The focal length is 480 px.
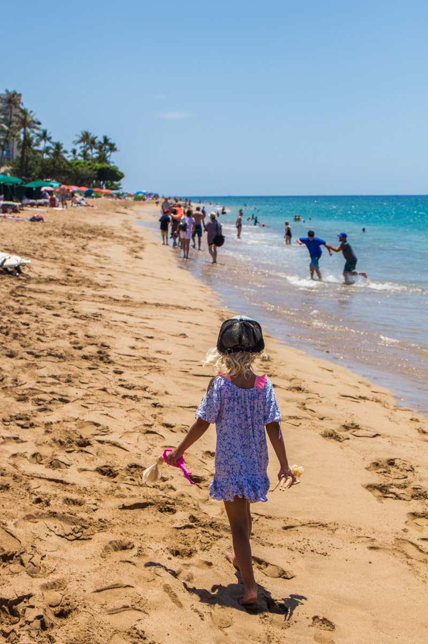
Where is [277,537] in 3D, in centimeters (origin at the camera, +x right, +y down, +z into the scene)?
(40, 134, 301)

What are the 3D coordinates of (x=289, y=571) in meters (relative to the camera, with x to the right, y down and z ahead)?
(0.43, 1.41, 2.72)

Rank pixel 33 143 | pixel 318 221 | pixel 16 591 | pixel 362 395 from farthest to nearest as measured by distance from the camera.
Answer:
pixel 33 143 → pixel 318 221 → pixel 362 395 → pixel 16 591

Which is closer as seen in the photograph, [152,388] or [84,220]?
[152,388]

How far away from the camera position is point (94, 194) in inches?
2598

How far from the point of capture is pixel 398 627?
236 centimetres

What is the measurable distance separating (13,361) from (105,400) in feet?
4.03

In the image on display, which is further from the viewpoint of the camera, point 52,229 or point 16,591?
point 52,229

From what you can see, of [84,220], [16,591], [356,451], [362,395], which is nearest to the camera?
[16,591]

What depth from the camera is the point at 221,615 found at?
232 cm

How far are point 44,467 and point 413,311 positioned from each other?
8979 mm

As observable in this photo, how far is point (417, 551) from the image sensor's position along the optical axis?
2.93m

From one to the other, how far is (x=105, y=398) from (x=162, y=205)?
2050 cm

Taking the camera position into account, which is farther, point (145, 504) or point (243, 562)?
point (145, 504)

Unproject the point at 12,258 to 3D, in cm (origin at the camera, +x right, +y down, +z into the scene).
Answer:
(-381, -119, 908)

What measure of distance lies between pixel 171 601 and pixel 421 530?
175 cm

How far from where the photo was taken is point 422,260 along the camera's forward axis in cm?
2047

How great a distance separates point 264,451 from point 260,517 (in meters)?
0.94

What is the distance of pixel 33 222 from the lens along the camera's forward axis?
804 inches

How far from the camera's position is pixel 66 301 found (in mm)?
7617

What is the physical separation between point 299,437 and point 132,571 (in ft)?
7.00

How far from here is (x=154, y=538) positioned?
280 centimetres

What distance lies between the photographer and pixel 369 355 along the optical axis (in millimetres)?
7078
